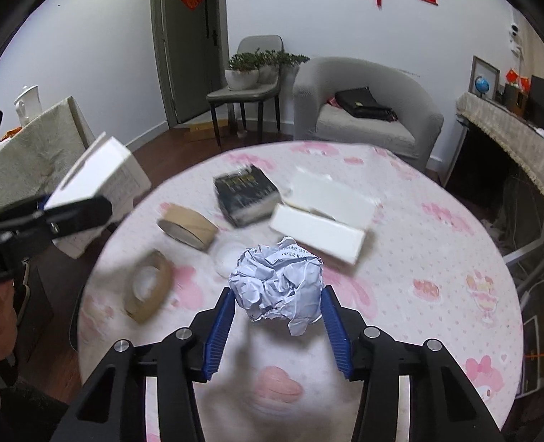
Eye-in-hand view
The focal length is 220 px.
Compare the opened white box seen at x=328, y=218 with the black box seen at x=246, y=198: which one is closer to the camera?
opened white box
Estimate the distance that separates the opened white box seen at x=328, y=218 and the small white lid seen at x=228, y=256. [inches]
3.6
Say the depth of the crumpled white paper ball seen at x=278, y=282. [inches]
4.3
